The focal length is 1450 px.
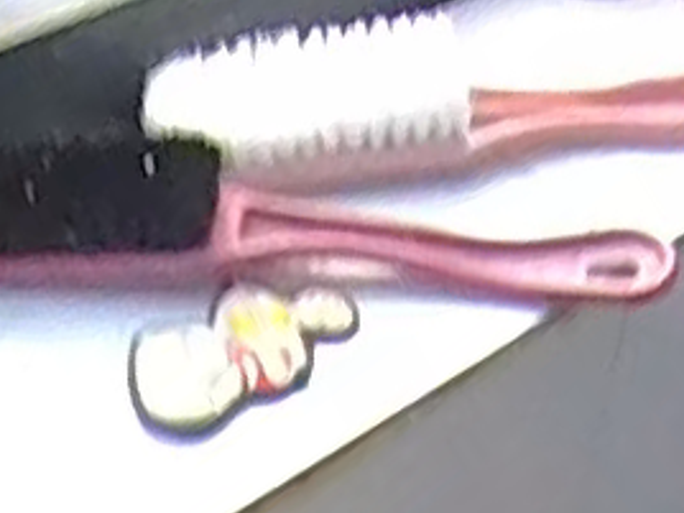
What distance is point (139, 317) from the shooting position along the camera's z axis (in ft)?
1.240

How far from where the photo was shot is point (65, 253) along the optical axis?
1.270 feet

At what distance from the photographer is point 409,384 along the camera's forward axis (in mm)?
380

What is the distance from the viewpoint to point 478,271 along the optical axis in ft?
1.302

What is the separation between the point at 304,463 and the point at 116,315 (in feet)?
0.205

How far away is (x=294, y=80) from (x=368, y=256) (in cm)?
6.5

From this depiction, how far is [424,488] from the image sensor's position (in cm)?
124.4

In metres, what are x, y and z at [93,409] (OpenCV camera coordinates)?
(-0.062, 0.038, 0.366)

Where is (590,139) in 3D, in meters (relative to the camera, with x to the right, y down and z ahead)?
(0.077, -0.036, 0.446)

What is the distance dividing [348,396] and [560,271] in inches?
2.79

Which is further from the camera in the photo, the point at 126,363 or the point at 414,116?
the point at 414,116

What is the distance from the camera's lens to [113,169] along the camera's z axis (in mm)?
377

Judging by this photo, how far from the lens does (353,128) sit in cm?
42.0

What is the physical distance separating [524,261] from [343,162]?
0.062 metres

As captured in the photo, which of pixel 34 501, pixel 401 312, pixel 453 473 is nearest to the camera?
pixel 34 501

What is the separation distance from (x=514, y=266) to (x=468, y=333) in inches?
0.91

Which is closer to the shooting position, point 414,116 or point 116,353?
point 116,353

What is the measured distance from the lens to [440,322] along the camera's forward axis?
1.280ft

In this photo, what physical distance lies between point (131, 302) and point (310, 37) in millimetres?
102

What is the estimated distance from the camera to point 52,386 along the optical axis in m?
0.373

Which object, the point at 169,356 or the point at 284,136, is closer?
the point at 169,356

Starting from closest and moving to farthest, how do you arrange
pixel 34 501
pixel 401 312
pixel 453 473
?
1. pixel 34 501
2. pixel 401 312
3. pixel 453 473

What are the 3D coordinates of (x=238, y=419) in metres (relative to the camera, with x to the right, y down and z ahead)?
(-0.026, 0.041, 0.363)
